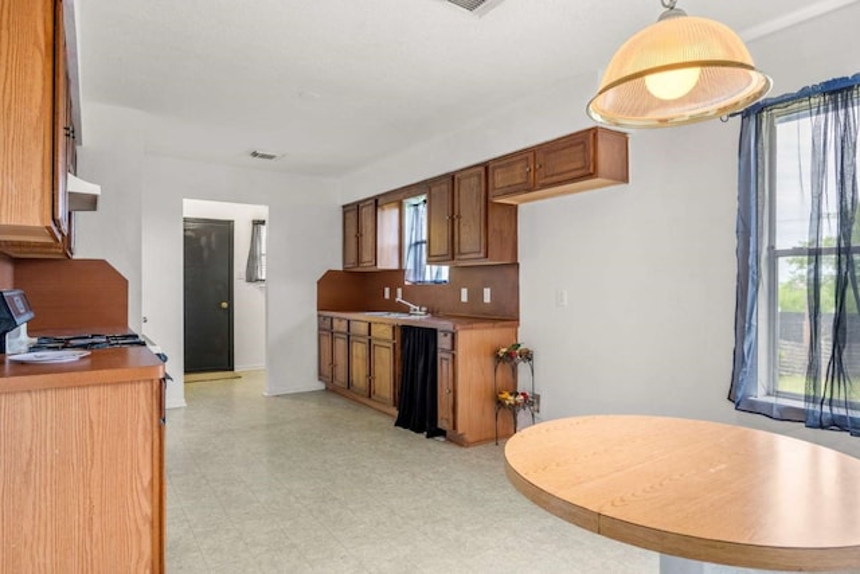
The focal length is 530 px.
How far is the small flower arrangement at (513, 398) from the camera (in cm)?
393.9
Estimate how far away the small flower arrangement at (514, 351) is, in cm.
399.2
